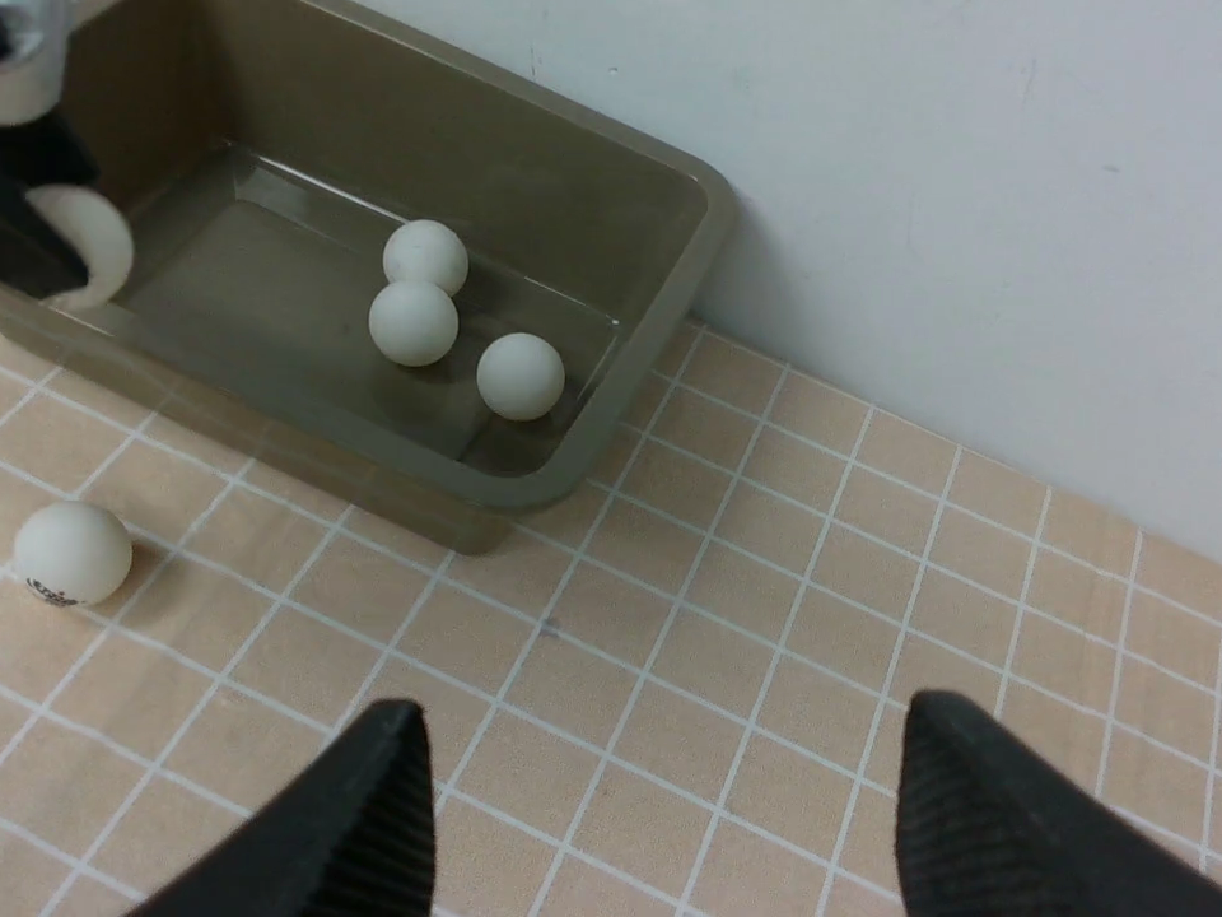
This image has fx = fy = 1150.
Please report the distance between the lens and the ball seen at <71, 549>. 424 mm
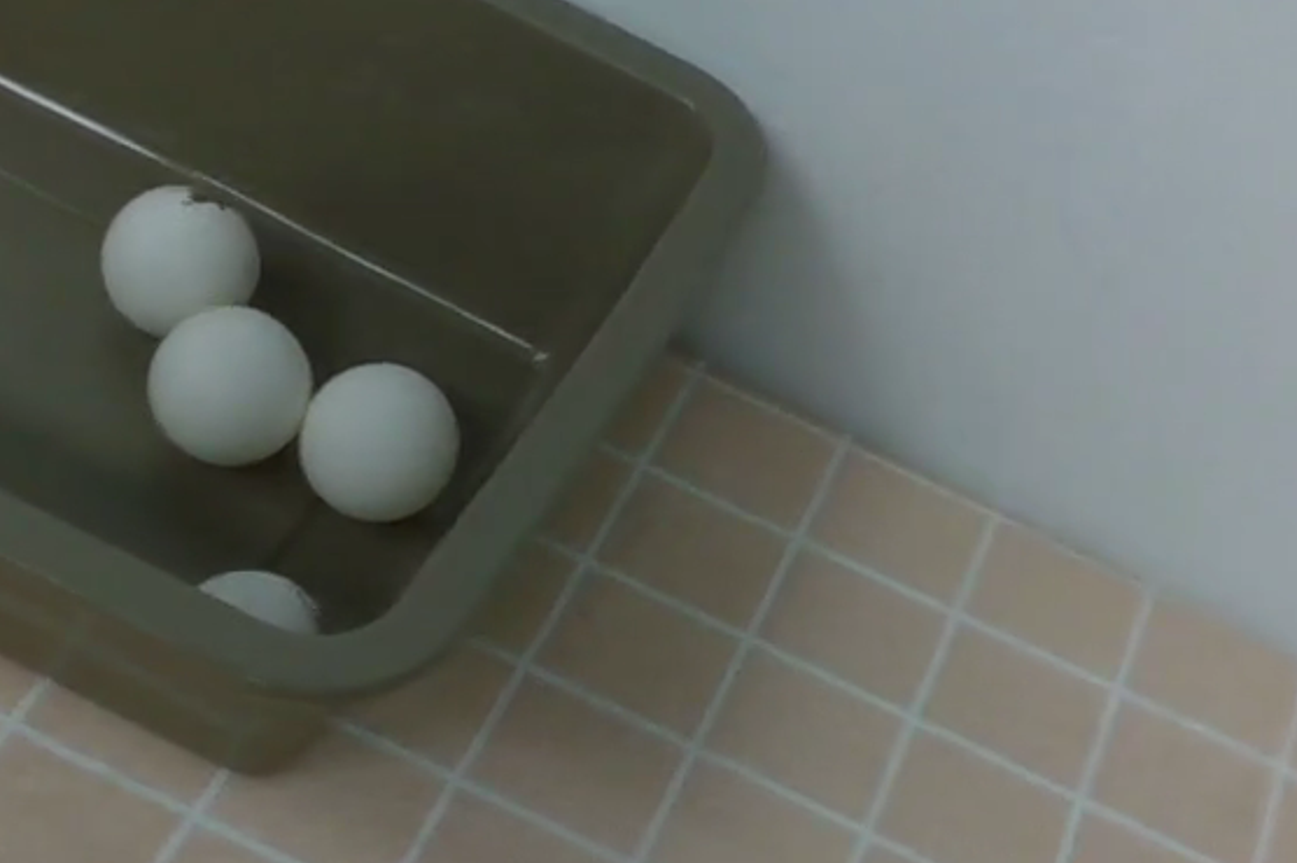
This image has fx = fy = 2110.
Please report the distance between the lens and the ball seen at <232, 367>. 532 mm
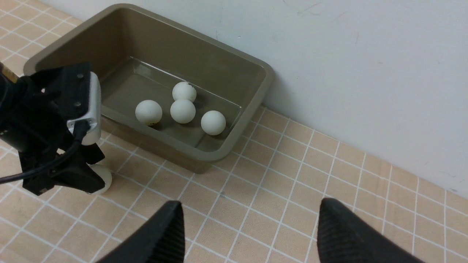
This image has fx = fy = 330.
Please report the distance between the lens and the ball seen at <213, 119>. 525 mm
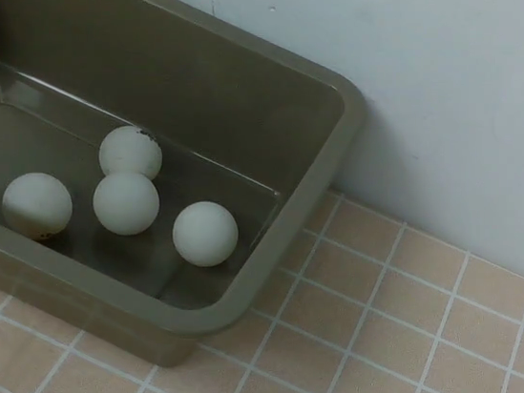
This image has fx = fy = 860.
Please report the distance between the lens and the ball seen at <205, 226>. 524 mm
